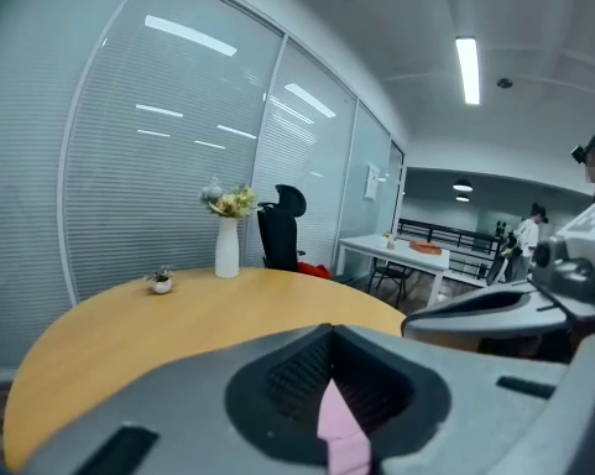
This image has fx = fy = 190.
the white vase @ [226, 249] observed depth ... 70.1 cm.
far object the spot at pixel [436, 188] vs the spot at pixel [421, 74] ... The spot at pixel [436, 188].
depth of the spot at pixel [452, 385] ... 3.2 cm.
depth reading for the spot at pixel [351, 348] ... 8.1 cm.
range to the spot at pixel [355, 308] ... 56.7 cm.
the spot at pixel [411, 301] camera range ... 202.8 cm.
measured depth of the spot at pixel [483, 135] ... 195.0 cm.
